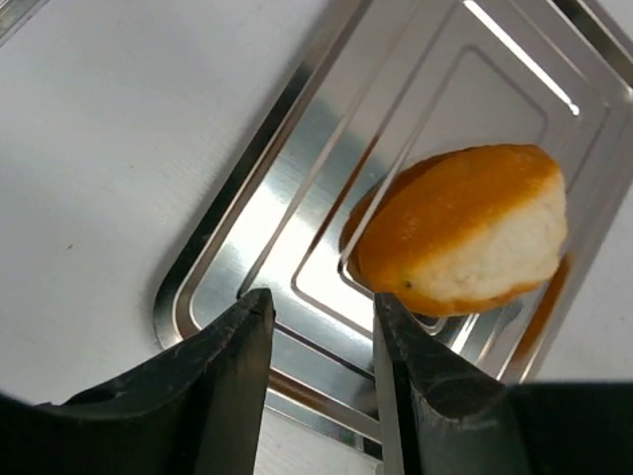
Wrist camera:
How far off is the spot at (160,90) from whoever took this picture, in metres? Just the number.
0.280
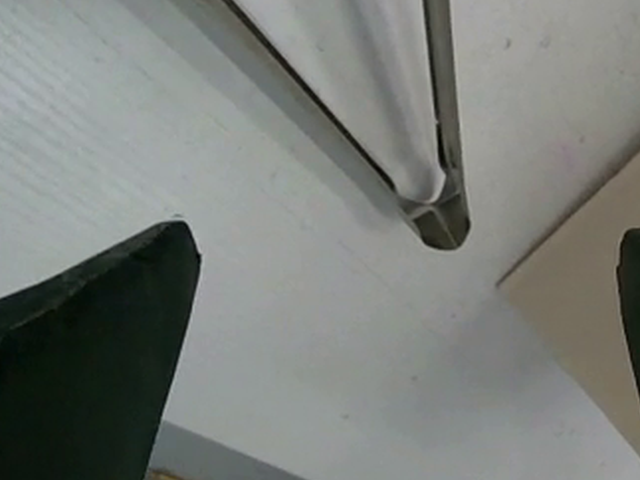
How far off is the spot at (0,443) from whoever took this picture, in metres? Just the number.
0.093
